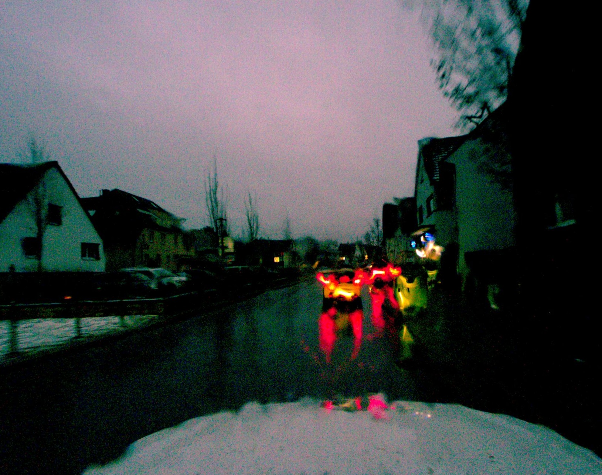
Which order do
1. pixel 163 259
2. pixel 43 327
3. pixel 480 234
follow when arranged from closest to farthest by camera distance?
1. pixel 43 327
2. pixel 480 234
3. pixel 163 259

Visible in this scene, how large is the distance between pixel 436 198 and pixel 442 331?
1689 cm

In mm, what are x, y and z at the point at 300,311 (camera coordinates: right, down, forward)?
(29, 2522, 12235)

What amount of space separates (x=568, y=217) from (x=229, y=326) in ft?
31.7

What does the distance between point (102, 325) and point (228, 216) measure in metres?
10.1

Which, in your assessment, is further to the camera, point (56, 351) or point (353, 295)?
point (353, 295)

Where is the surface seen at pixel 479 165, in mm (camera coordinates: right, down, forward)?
(1889, -756, 3642)

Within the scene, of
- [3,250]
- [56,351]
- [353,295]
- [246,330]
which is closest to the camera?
[56,351]

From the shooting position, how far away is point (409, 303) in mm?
10296

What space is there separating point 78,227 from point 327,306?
77.6 feet

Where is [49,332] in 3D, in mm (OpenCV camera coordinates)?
(-6091, 2338, 9479)

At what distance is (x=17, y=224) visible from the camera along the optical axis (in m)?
24.9

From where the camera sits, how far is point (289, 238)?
39311 millimetres

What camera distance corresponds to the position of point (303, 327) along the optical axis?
895cm

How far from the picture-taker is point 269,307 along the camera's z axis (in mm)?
13506

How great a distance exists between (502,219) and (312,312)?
1108 cm

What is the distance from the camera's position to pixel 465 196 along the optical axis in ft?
56.2

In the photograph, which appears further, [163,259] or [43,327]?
[163,259]

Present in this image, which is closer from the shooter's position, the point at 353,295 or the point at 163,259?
the point at 353,295

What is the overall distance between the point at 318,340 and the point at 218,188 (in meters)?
13.8

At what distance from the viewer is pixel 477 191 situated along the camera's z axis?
17.0 m

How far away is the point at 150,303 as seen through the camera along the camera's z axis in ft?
38.5

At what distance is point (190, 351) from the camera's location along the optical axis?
6.82m
